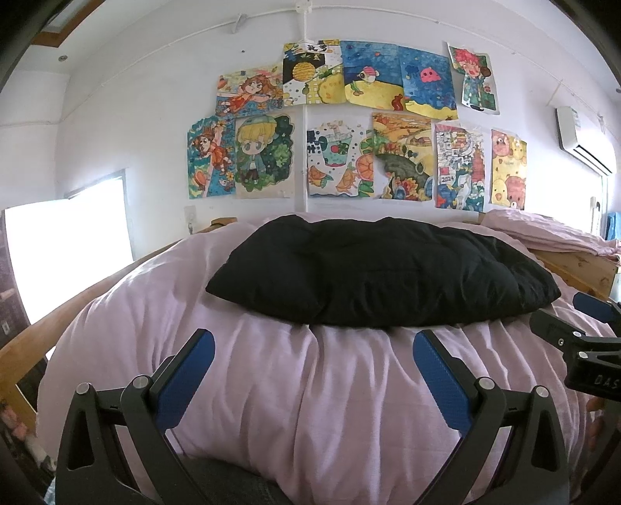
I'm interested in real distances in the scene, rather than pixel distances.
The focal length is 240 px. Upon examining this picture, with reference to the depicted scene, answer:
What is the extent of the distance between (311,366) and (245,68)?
3.687 feet

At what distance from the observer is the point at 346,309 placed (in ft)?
0.831

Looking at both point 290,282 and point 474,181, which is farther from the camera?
point 474,181

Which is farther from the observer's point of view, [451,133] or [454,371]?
[451,133]

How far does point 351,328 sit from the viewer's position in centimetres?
26.5

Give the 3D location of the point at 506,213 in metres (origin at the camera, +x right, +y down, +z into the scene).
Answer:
(0.743, -0.183, 0.670)

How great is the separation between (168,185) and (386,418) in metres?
1.196

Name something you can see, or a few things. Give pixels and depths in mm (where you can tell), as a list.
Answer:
- bright window [66, 248]
- pink crumpled bedsheet [311, 388]: 185 mm
- white air conditioner [582, 140]

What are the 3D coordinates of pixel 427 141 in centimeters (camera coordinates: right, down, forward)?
(47.1, -49.0, 79.9)

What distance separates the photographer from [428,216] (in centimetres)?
89.8

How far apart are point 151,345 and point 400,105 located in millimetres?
1048

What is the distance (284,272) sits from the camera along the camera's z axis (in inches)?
10.84

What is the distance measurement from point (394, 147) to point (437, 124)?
0.776ft

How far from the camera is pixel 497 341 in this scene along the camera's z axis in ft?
0.729

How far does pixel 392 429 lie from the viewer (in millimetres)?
149

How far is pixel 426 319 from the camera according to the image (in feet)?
0.831

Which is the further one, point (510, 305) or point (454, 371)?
point (510, 305)

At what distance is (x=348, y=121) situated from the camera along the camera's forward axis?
0.809 meters
